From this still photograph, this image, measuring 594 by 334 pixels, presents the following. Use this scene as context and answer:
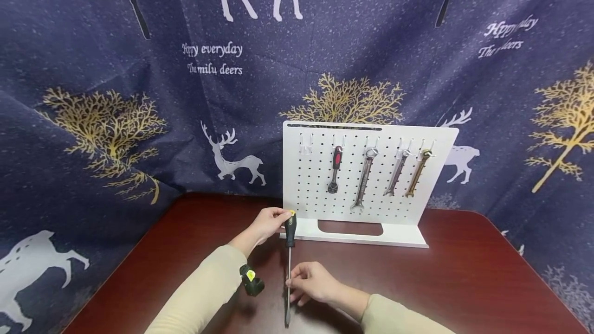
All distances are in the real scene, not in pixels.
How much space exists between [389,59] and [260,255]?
581mm

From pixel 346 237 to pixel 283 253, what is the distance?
0.580 ft

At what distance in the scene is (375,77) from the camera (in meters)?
0.477

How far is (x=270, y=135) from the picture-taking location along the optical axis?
52.7 cm

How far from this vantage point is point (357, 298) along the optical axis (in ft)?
1.203

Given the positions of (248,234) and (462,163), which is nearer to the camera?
(248,234)

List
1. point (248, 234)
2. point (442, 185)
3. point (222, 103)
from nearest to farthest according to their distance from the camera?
point (248, 234) → point (222, 103) → point (442, 185)

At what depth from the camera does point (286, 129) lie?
516 millimetres

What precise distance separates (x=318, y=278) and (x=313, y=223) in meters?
0.234

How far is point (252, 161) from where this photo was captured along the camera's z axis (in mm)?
621

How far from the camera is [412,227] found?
0.636 metres

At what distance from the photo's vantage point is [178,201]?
0.723 metres

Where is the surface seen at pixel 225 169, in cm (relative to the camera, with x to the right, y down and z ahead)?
(-20.6, 0.5, 61.2)

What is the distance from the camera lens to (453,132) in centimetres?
49.4

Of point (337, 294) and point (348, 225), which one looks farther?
point (348, 225)

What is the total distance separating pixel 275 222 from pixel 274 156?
20.3cm

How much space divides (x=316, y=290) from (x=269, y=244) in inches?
8.43

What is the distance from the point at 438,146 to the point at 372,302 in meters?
0.396

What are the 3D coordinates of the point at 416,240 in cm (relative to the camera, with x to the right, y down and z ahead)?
(32.1, 22.2, 59.3)

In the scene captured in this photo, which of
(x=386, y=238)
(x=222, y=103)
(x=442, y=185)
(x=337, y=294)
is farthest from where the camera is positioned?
(x=442, y=185)

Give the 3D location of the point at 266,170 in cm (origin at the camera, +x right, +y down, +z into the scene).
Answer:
(-9.5, 1.2, 64.1)

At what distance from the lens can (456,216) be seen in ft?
2.291

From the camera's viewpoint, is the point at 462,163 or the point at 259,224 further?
the point at 462,163
